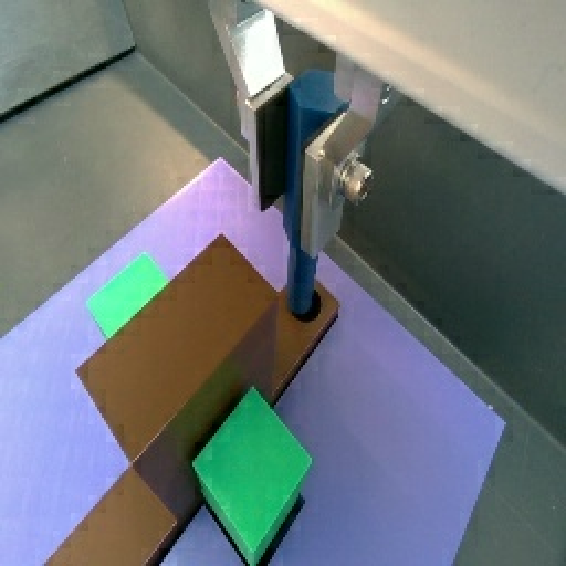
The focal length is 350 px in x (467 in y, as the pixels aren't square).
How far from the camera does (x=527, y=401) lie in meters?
0.247

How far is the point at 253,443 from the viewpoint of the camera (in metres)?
0.121

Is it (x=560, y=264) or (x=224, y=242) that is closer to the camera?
(x=224, y=242)

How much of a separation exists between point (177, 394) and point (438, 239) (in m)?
0.220

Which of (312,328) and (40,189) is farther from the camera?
(40,189)

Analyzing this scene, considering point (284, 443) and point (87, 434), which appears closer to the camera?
point (284, 443)

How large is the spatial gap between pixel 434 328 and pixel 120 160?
0.309 metres

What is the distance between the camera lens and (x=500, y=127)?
60mm

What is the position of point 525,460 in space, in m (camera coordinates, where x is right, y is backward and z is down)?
(0.170, -0.234, 0.092)

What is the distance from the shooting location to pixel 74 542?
0.466 feet

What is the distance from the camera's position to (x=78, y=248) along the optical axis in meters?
0.286

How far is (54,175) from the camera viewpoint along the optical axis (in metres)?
0.321

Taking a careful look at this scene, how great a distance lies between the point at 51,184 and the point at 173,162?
111 millimetres

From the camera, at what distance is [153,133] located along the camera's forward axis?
35.7 centimetres

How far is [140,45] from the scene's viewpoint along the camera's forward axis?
413 millimetres

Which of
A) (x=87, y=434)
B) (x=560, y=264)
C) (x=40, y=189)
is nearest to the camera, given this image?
(x=87, y=434)

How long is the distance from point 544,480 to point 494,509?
4.2 centimetres

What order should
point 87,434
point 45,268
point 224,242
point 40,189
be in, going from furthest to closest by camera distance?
point 40,189, point 45,268, point 87,434, point 224,242

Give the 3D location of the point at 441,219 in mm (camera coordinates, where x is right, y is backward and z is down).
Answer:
(120, -251, -34)

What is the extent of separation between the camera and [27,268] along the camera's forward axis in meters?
0.275

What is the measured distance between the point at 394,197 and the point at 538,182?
0.091m

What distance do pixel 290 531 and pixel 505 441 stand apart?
0.174 meters

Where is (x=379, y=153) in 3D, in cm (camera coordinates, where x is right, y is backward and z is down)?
(7.9, -26.6, -7.5)
